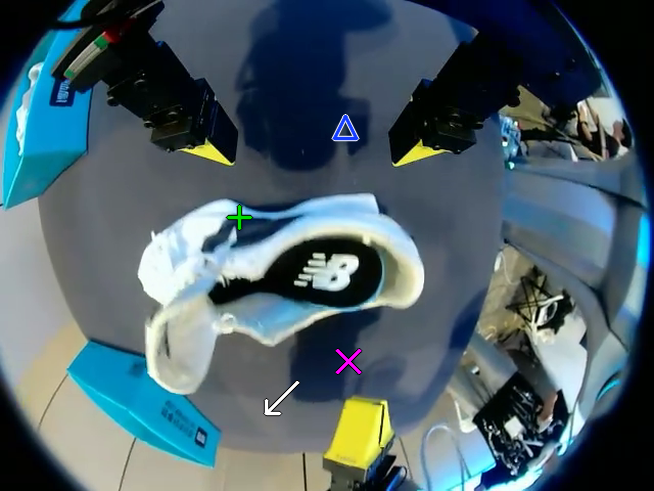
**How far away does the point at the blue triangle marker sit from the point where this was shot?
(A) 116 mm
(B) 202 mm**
(B)

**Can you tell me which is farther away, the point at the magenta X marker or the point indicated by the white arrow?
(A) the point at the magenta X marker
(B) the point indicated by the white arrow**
(B)

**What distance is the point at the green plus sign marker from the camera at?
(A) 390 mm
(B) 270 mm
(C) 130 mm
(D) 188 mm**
(D)

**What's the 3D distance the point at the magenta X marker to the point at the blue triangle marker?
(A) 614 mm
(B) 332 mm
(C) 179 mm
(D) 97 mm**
(B)

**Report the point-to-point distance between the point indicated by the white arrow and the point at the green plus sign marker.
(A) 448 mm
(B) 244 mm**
(A)

